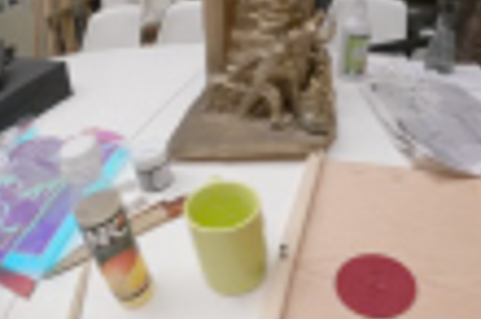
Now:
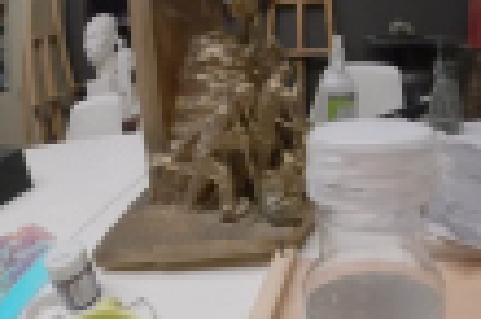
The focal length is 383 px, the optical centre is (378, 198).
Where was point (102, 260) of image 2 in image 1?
[174, 153]
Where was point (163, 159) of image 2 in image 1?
[221, 78]
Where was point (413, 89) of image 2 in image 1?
[416, 21]
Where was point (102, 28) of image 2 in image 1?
out of view
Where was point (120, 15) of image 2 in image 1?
out of view
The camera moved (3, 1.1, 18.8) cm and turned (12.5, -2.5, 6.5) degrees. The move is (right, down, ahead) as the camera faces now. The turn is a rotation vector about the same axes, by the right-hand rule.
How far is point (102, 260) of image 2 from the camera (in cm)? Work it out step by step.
In image 1: (174, 153)
Lens distortion: too large to triangulate
Depth by eye ≈ 36.0 cm
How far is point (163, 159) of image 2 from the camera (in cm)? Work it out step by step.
In image 1: (221, 78)
Lens distortion: too large to triangulate
Depth by eye ≈ 45.3 cm
